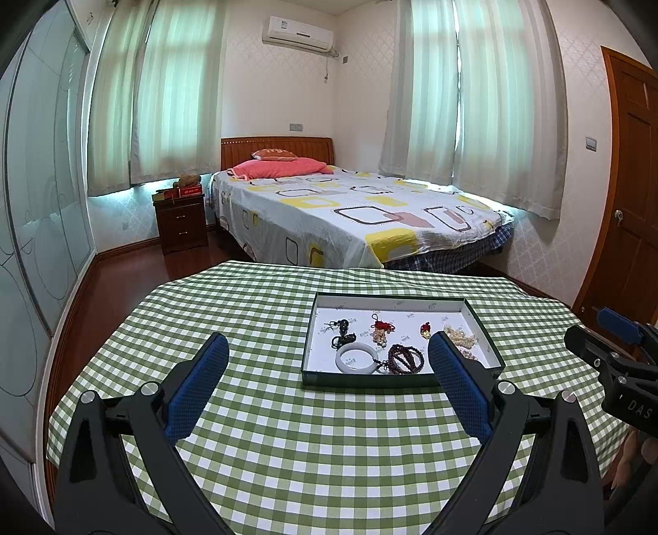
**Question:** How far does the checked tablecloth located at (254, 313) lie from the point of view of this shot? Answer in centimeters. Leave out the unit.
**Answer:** 49.7

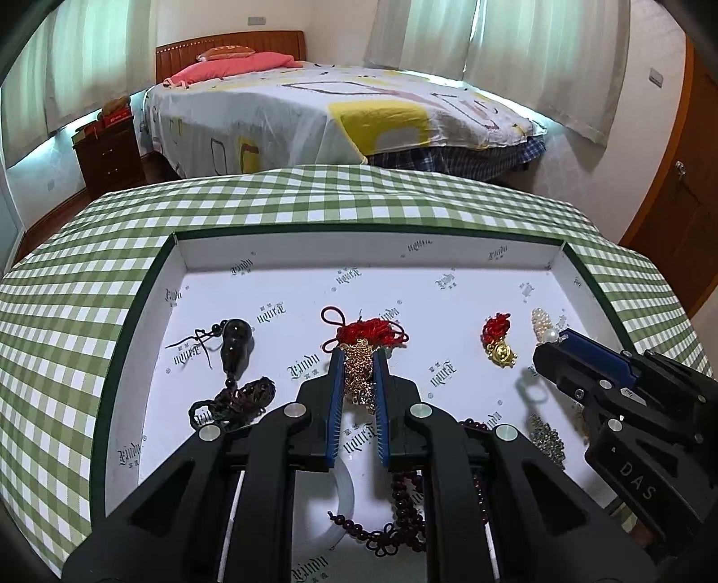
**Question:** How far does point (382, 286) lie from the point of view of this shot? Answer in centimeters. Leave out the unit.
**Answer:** 18.9

